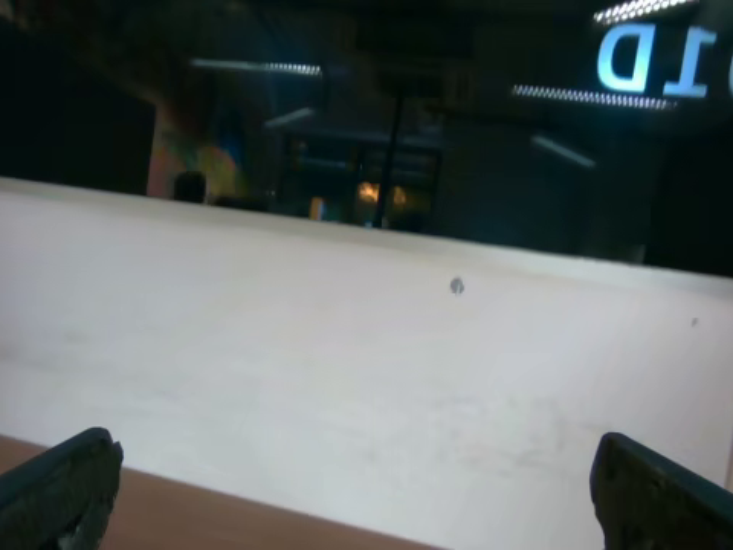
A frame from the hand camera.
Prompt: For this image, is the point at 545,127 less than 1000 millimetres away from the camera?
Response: yes

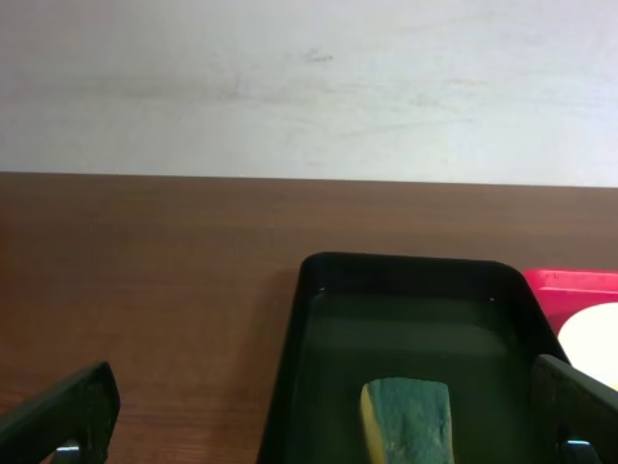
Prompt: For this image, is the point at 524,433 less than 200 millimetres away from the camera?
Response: no

